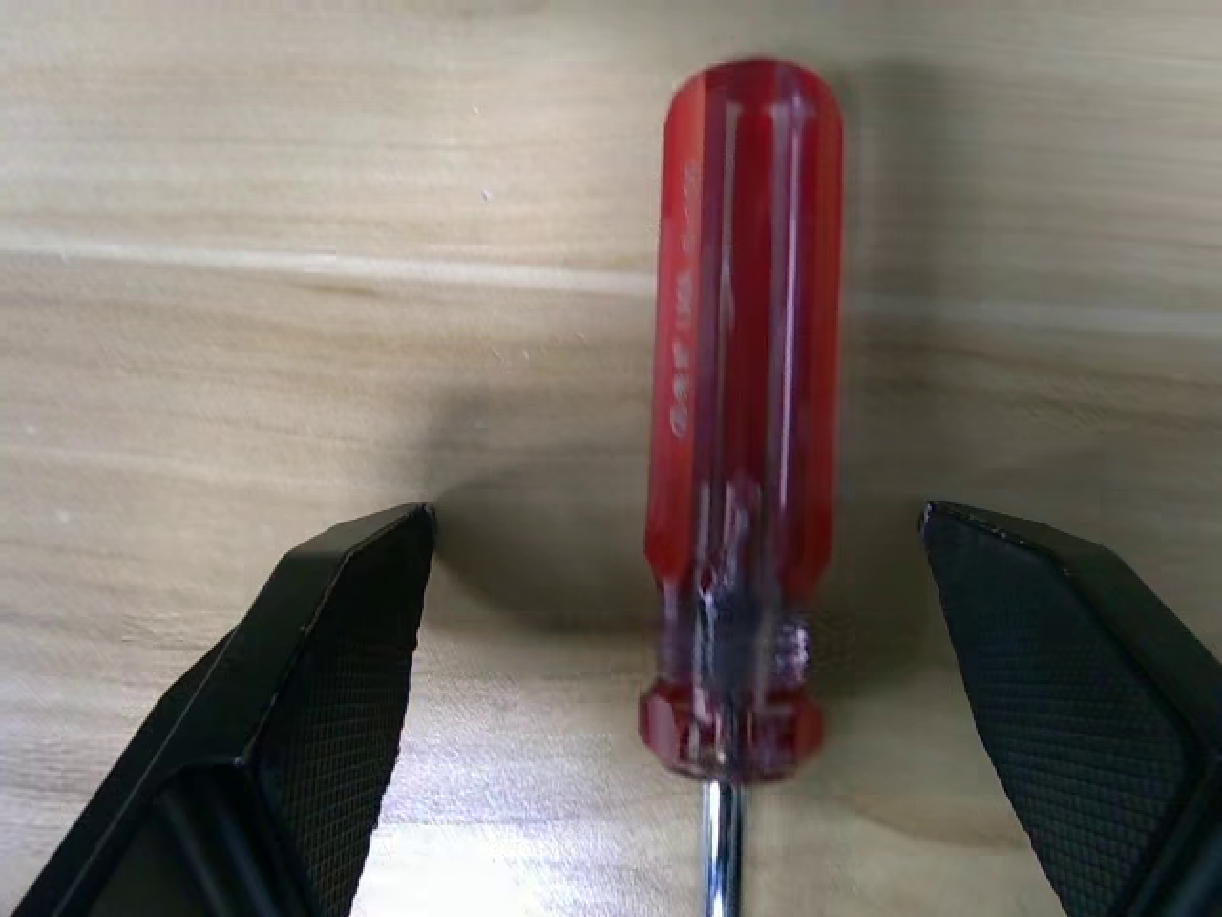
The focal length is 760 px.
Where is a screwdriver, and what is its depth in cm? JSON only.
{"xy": [749, 239], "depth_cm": 8.7}
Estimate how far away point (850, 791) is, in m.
0.10
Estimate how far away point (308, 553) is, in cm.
7.7
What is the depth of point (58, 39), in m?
0.11
